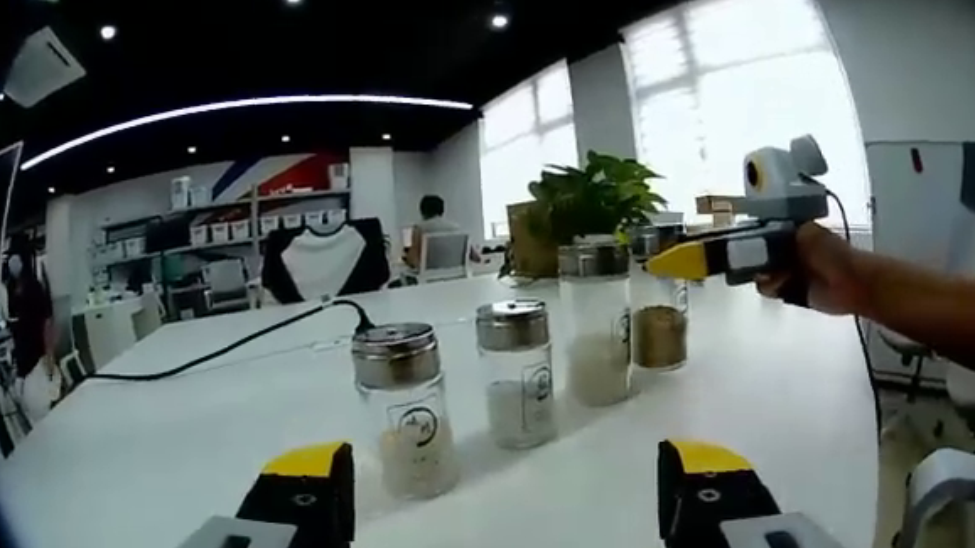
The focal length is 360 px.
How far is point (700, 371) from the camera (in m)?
0.294
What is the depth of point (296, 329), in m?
0.582
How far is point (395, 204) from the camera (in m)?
5.138
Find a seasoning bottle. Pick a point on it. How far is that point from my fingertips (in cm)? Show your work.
Where the fingertips would meet: pixel (501, 427), depth ≈ 12.4 cm
Seasoning bottle: pixel (510, 327), depth ≈ 20.2 cm
Forward = object depth - fingertip depth = 20.2 - 12.4 = 7.8 cm
Right of the fingertips ≈ 0.3 cm
Down from the fingertips ≈ -3.0 cm
Straight-line distance = √(forward² + right² + down²) = √(7.8² + 0.3² + (-3.0)²) = 8.4 cm
